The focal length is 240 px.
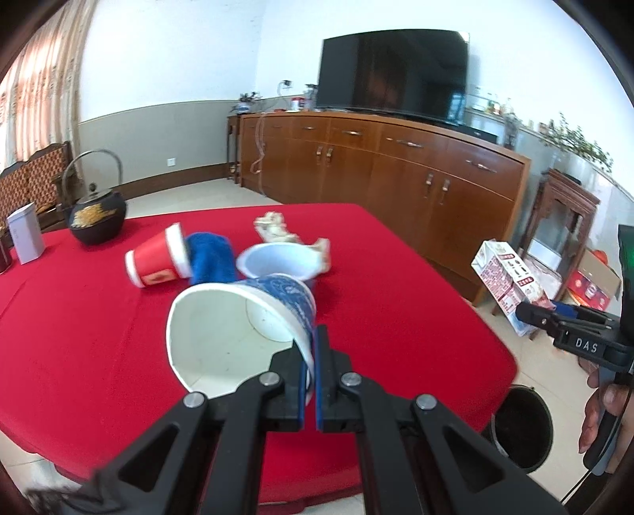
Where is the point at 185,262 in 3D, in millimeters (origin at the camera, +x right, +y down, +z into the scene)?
(-151, -10, 266)

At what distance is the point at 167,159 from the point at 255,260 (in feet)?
8.581

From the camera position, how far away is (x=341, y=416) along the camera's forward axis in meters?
0.062

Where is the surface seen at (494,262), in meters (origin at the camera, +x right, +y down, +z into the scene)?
(0.198, -0.009, 0.206)

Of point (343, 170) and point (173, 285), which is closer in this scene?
point (173, 285)

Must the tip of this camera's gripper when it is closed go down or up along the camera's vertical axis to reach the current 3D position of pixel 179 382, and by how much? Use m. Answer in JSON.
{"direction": "down", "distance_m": 0.064}

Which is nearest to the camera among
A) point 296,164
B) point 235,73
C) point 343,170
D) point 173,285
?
point 173,285

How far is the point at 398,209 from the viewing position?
1207 millimetres

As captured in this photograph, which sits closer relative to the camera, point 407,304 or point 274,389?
point 274,389

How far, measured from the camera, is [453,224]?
0.999m

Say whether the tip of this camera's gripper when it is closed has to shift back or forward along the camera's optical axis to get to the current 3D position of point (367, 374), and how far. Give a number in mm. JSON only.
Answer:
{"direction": "forward", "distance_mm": 70}

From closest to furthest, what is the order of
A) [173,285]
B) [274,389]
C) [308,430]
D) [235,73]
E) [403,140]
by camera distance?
[274,389]
[308,430]
[173,285]
[403,140]
[235,73]

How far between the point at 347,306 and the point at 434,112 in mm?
1417

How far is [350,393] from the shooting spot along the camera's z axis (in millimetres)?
69

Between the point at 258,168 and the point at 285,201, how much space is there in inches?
18.30

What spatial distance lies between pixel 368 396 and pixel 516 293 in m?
0.220

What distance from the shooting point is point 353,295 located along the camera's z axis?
295 millimetres

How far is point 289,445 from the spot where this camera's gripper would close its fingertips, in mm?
96

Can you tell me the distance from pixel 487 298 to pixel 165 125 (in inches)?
121.82

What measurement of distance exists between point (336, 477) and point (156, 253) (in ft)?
0.969

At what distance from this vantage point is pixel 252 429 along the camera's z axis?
2.00 inches

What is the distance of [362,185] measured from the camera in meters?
1.316

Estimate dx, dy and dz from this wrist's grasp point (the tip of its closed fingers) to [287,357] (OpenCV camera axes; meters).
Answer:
(-0.009, -0.001, -0.041)

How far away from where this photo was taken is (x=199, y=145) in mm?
2245

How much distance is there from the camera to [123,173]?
1800 mm

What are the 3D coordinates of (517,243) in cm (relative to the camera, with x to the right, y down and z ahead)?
(122.9, -16.2, 104.0)
